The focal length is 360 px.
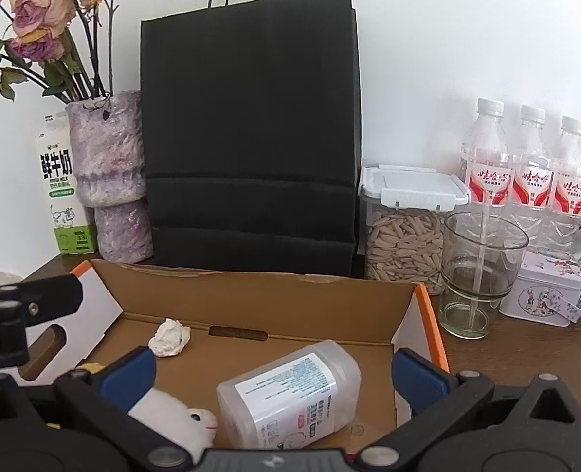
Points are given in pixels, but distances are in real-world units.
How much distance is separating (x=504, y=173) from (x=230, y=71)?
32.8 centimetres

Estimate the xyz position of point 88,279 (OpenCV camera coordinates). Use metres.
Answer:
(-0.207, 0.041, 0.327)

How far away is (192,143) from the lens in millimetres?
390

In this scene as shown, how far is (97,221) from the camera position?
469mm

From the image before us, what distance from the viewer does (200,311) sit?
0.339 metres

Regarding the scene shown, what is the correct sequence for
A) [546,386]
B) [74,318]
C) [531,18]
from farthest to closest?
1. [531,18]
2. [74,318]
3. [546,386]

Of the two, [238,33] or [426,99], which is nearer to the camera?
[238,33]

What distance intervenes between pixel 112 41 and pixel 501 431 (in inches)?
24.05

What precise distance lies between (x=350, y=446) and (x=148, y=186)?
363 mm

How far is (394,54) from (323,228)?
23.9 centimetres

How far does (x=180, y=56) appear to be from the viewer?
0.358m

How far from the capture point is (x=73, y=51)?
1.120 ft

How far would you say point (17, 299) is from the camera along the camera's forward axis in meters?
0.107

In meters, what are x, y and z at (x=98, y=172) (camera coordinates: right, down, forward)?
(-0.244, -0.085, 0.413)

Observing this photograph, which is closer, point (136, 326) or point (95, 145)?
point (136, 326)

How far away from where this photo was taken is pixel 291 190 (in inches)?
14.97

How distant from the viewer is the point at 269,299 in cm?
31.8

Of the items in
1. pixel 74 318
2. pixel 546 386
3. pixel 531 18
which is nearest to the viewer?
pixel 546 386

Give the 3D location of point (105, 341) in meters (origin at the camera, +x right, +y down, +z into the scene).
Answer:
(-0.187, 0.105, 0.321)

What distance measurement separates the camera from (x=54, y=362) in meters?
0.257

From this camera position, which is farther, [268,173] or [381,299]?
[268,173]

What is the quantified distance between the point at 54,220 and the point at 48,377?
1.115 ft

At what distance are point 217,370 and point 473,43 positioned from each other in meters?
0.469
